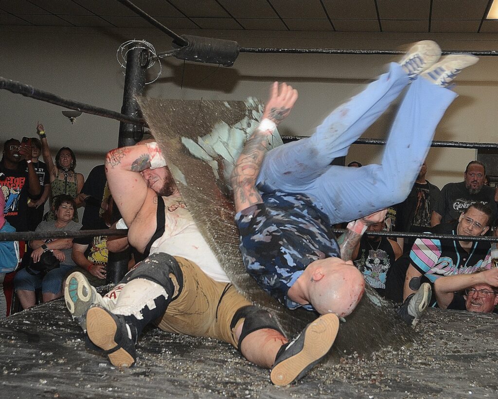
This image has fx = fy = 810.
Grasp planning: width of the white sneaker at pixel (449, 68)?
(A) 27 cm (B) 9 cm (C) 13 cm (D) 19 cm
(B) 9 cm
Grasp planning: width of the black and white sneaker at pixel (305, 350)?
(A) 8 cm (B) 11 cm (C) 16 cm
(B) 11 cm
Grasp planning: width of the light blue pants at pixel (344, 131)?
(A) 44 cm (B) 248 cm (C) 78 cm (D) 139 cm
(A) 44 cm
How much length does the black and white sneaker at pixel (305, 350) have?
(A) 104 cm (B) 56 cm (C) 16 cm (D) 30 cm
(D) 30 cm
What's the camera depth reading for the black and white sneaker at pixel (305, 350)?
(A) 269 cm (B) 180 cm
(A) 269 cm
